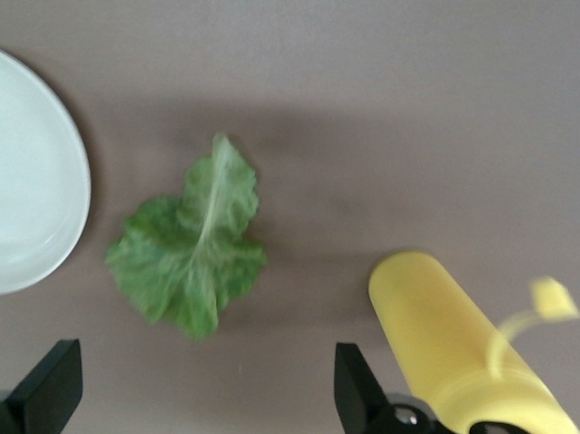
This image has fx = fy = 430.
[request] When the yellow bottle near <440, 334> is spotted after the leaf during a straight side-to-side glance across the photo, toward which side, right or left, is the glance moving?
[reply] right
[request] Which side of the frame should the arm head for if it wants to avoid the leaf: right or left?
[reply] right
[request] Moving sideways, through which edge could the yellow bottle near <440, 334> leave the frame only after the longer trip: left or right?
[reply] left
[request] If this photo were turned upside down, which would then appear lower in it: the leaf or the yellow bottle near <440, 334>?
[reply] the leaf
[request] With a dark bar growing down from the image's top, would the yellow bottle near <440, 334> stay uncovered longer than the leaf?
[reply] yes
